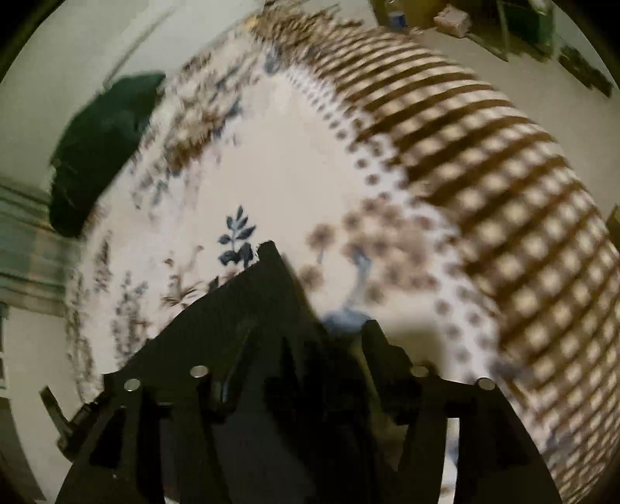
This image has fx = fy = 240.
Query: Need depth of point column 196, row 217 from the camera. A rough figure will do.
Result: about 13 in
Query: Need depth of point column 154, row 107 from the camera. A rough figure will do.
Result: about 31 in
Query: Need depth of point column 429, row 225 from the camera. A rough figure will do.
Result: about 7 in
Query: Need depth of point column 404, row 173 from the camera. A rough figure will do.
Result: about 8 in
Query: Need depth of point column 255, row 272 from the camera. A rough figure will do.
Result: about 9 in
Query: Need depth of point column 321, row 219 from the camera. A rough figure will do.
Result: about 9 in
